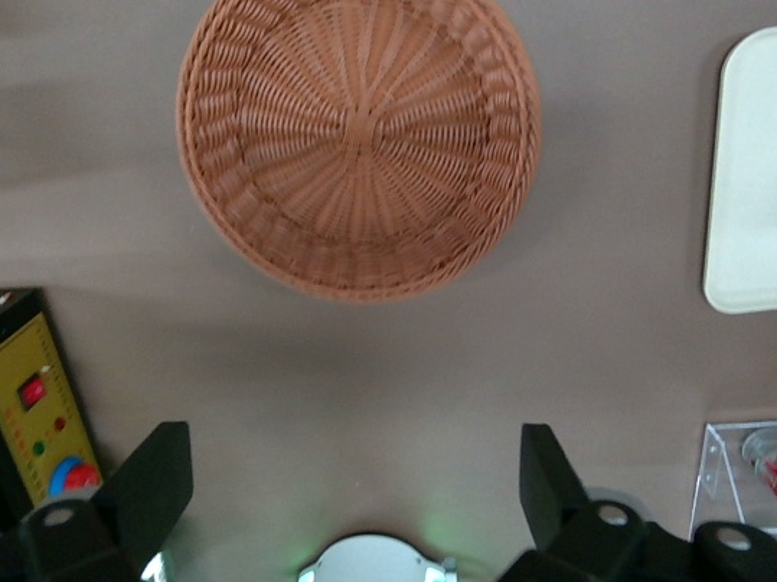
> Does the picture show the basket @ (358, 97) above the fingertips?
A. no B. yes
B
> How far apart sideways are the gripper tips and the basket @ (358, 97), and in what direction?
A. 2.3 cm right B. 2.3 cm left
B
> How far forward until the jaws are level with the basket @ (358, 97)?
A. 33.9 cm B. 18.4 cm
A
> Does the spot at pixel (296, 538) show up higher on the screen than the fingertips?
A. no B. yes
A
